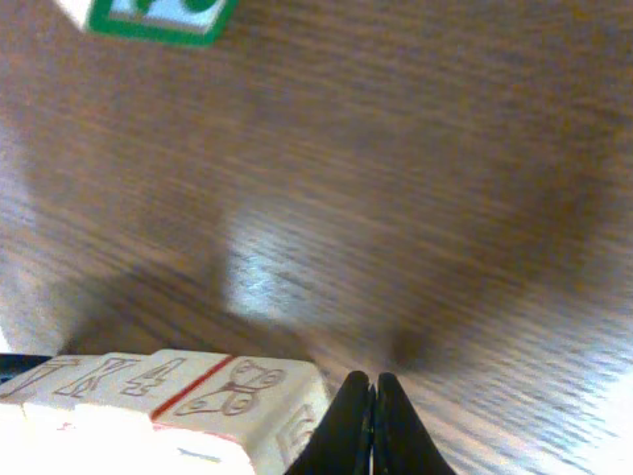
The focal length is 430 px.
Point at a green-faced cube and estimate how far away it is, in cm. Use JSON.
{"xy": [183, 21], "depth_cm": 8.4}
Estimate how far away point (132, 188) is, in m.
0.12
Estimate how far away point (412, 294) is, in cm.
9.5
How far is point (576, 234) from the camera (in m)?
0.08
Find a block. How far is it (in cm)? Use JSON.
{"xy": [236, 424], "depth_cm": 9.1}
